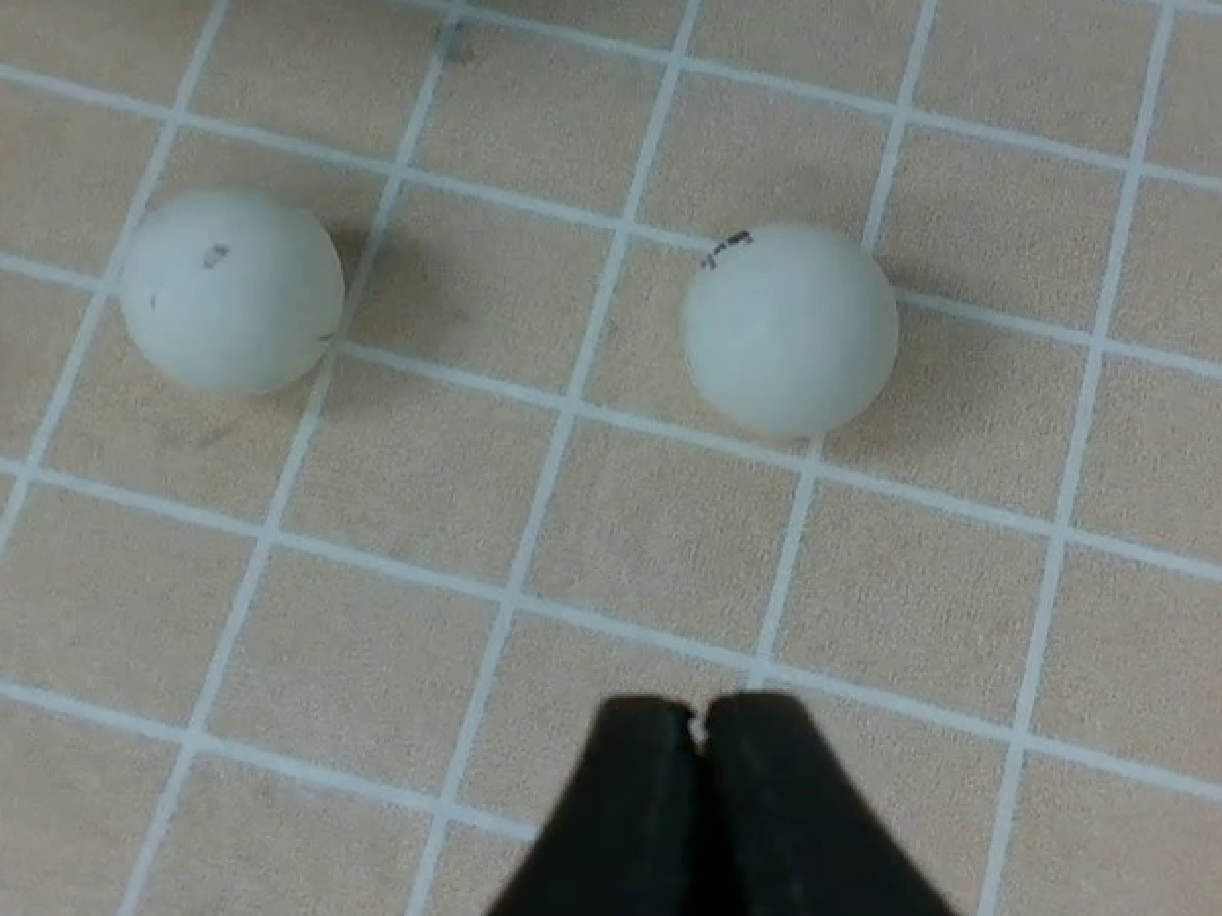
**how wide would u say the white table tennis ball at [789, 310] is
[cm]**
My estimate is 3.8 centimeters.

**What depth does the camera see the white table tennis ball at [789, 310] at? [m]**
I'd estimate 0.309 meters.

